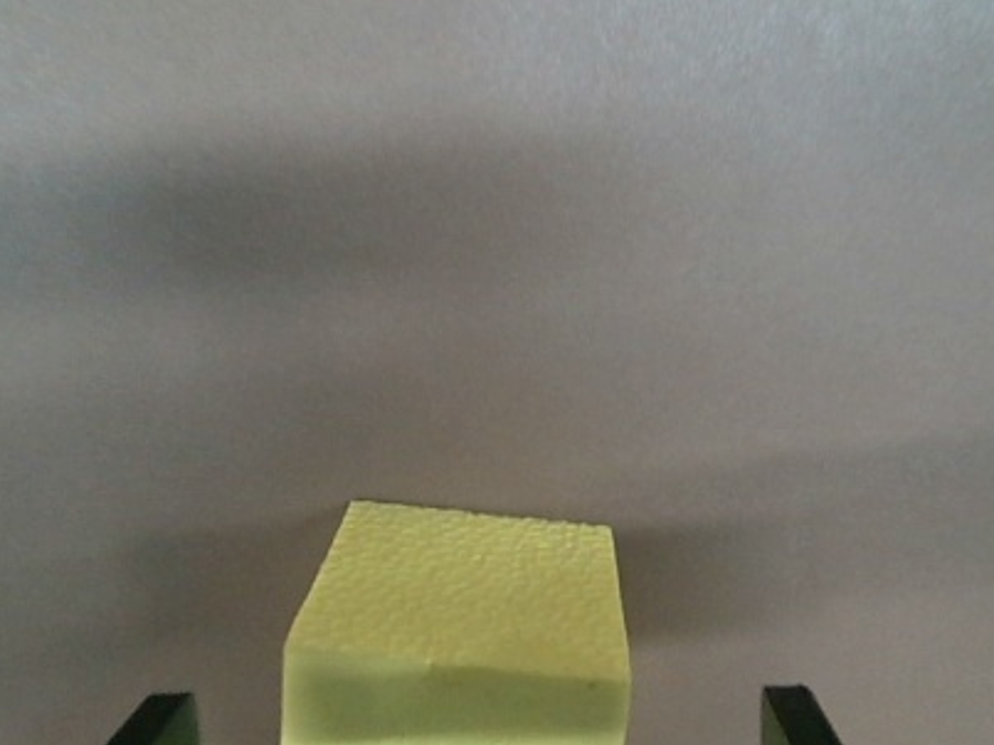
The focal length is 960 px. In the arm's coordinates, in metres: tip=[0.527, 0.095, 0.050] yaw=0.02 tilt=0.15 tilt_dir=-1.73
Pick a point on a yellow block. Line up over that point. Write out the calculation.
Yellow block: at (455, 659)
Going straight down, the gripper lands at: (483, 695)
Gap right in the image ~ -0.005 m
Gap up in the image ~ 0.006 m
Image right, in the arm's axes = (cos(yaw), sin(yaw)) = (cos(0.02), sin(0.02)) = (1.000, 0.020)
Image up, in the arm's axes = (-sin(yaw), cos(yaw)) = (-0.020, 1.000)
Move = gap right * image right + gap up * image up = -0.005 * (1.000, 0.020) + 0.006 * (-0.020, 1.000) = (-0.005, 0.006) m
Goal = tip + move = (0.527, 0.095) + (-0.005, 0.006) = (0.522, 0.101) m
Distance to move = sqrt((-0.005)**2 + 0.006**2) = 0.008 m
Lined up before moving (within 0.02 m)? 0.008 < 0.02, so yes
